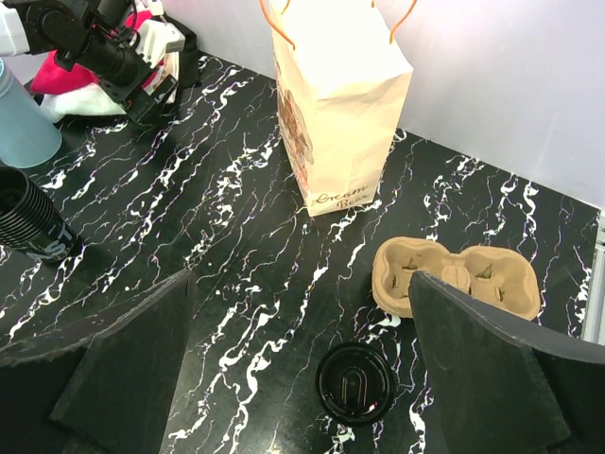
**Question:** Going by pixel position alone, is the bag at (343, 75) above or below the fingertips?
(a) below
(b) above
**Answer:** b

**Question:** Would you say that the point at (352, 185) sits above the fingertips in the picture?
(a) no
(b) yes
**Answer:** b

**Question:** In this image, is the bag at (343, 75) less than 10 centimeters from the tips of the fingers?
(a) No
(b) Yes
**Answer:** a

